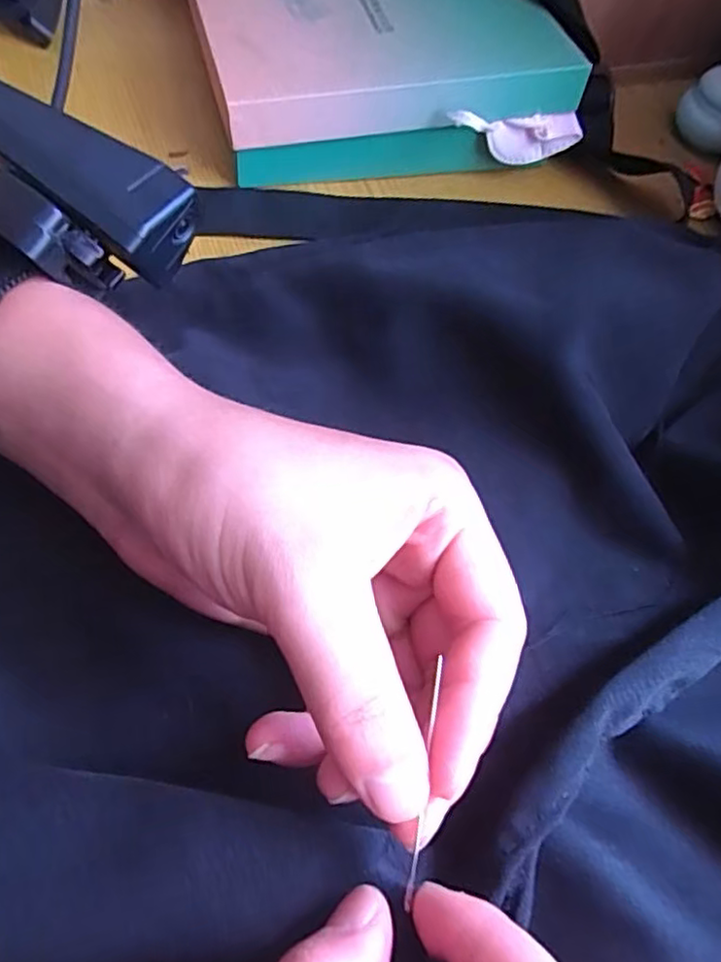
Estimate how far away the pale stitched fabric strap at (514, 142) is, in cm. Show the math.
Endpoints: (449, 122), (580, 125)
Real size: about 6.4 cm
Size in pixels = sqrt((580 - 449)^2 + (125 - 122)^2) = 131 px
Focal length: about 620 px
Distance from the camera = focal length * real size / size in pixels = 620 * 6.4 / 131 = 30.3 cm
